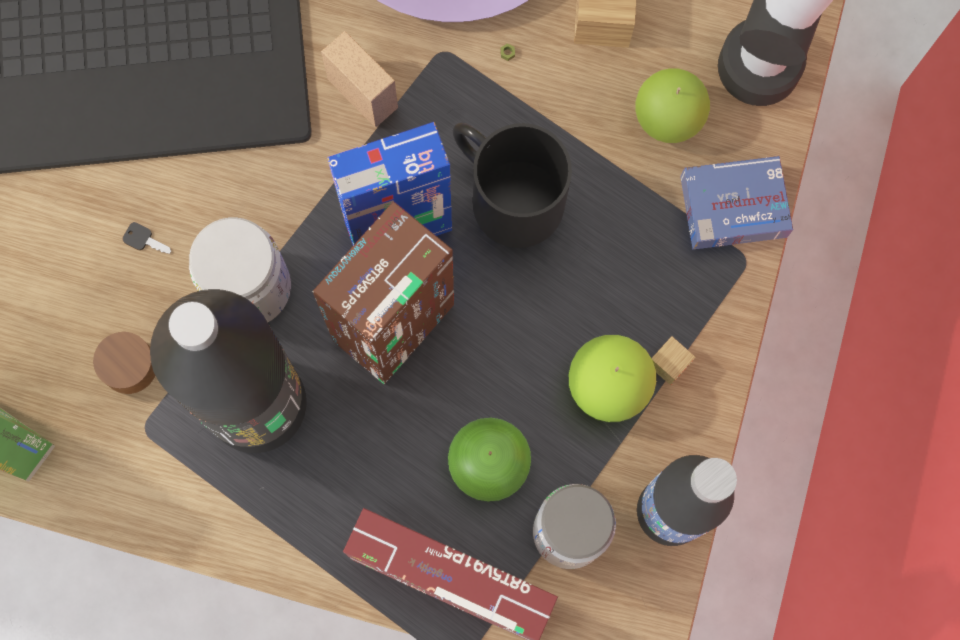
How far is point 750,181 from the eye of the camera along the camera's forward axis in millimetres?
1310

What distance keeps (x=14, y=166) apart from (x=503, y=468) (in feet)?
1.70

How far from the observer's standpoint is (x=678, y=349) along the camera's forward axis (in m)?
1.27

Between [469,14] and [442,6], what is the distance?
27 mm

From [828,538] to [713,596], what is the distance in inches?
9.24

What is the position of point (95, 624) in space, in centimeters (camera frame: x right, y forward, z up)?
(-51.0, 196.2, -40.4)

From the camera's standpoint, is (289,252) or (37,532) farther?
(37,532)

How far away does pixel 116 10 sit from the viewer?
135.8 cm

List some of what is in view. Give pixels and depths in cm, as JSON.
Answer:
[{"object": "key", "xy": [142, 238], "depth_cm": 131.8}]

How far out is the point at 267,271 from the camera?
1211 millimetres

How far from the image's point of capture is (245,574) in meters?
1.26

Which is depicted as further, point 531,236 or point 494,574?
point 531,236

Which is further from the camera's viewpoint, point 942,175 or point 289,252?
point 942,175

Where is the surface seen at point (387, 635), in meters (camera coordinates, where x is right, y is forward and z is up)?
(-0.123, 1.962, -0.419)

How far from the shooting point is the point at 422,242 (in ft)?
3.72

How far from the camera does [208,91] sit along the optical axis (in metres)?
1.34

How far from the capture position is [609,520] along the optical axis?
1161 millimetres

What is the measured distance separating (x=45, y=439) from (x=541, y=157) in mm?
495
